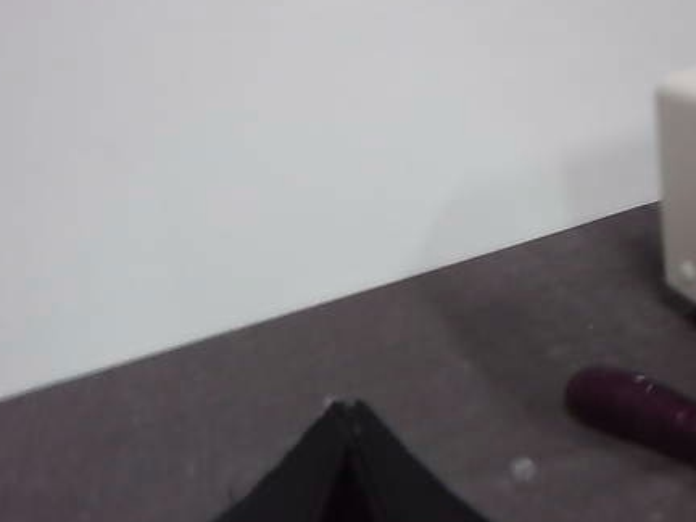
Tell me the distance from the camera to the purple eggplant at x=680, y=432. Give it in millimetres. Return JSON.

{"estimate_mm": 451}

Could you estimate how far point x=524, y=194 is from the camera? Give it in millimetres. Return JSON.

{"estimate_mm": 802}

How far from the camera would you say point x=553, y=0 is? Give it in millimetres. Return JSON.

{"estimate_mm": 732}

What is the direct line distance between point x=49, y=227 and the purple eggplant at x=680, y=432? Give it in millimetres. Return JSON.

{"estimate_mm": 579}

